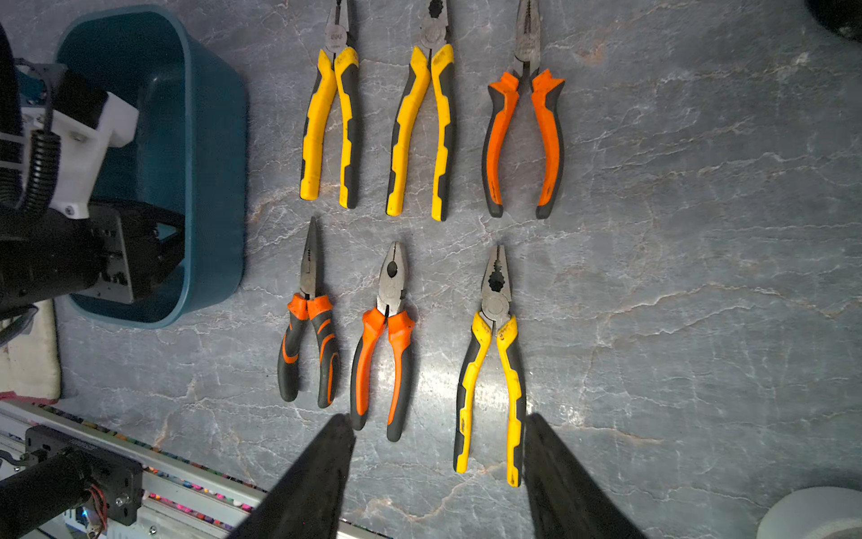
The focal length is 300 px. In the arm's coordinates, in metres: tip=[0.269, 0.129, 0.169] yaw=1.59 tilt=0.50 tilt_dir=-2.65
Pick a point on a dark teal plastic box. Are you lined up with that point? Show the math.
Dark teal plastic box: at (133, 51)
Going straight down, the gripper lands at: (479, 327)
Offset right in the picture ≈ -0.326 m
Offset up in the picture ≈ 0.228 m
Picture right, in the arm's axes = (cos(yaw), sin(yaw)) = (cos(1.59), sin(1.59)) = (-0.019, 1.000)
Picture up, in the arm's axes = (-sin(yaw), cos(yaw)) = (-1.000, -0.019)
Move = offset right × picture right + offset up × picture up = -0.326 × (-0.019, 1.000) + 0.228 × (-1.000, -0.019) = (-0.222, -0.330) m
Target = tip + move = (0.269, 0.129) + (-0.222, -0.330) = (0.047, -0.201) m
Distance to move = √((-0.222)² + (-0.330)²) = 0.398 m
Lined up (within 0.02 m)? 0.398 ≥ 0.02, so no
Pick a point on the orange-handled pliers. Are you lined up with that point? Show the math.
Orange-handled pliers: at (528, 34)
Going straight down, the gripper lands at: (479, 327)
Offset right in the picture ≈ 0.033 m
Offset up in the picture ≈ 0.198 m
Picture right, in the arm's axes = (cos(yaw), sin(yaw)) = (cos(1.59), sin(1.59)) = (-0.019, 1.000)
Picture up, in the arm's axes = (-sin(yaw), cos(yaw)) = (-1.000, -0.019)
Move = offset right × picture right + offset up × picture up = 0.033 × (-0.019, 1.000) + 0.198 × (-1.000, -0.019) = (-0.199, 0.029) m
Target = tip + move = (0.269, 0.129) + (-0.199, 0.029) = (0.070, 0.158) m
Distance to move = √((-0.199)² + 0.029²) = 0.201 m
Lined up (within 0.02 m)? 0.201 ≥ 0.02, so no
